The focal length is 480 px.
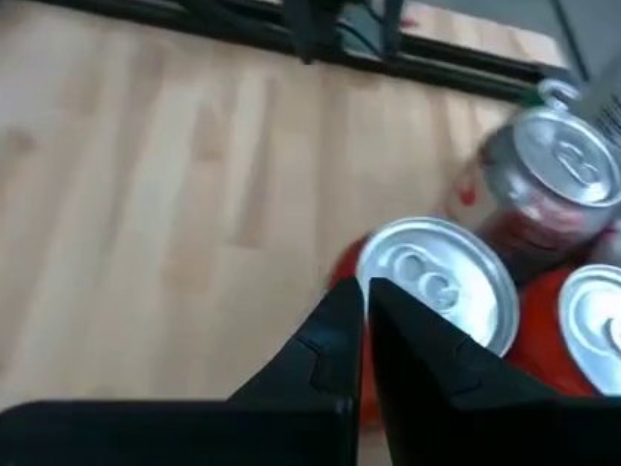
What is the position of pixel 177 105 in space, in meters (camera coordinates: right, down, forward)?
(-0.142, -0.137, 0.518)

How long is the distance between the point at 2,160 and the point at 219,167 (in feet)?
0.629

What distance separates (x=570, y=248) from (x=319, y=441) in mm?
203

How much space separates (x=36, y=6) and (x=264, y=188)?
34.5 cm

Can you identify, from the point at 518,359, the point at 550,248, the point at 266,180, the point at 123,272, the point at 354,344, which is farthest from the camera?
the point at 266,180

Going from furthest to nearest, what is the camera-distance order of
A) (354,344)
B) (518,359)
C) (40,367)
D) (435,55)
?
(435,55), (40,367), (518,359), (354,344)

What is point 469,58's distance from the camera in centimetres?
65.6

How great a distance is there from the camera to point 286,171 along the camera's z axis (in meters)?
0.504

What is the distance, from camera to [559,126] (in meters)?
0.212

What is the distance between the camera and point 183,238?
439mm

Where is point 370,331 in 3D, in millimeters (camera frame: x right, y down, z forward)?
(12, 20, 97)

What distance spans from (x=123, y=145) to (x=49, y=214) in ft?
0.319

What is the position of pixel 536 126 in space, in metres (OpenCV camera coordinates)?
(0.102, -0.048, 0.211)

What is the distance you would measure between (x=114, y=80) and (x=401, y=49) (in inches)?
14.29

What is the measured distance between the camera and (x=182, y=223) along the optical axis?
0.447 metres

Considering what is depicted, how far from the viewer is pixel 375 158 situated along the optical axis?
54.0 cm

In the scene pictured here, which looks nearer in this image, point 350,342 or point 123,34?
point 350,342

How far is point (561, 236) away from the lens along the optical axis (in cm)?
19.9

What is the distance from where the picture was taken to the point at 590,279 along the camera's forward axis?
6.74 inches

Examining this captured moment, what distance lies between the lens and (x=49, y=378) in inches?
14.11

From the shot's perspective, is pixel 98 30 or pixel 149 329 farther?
pixel 98 30

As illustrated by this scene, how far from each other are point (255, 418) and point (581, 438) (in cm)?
2.5

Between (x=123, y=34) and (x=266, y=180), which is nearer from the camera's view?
(x=266, y=180)
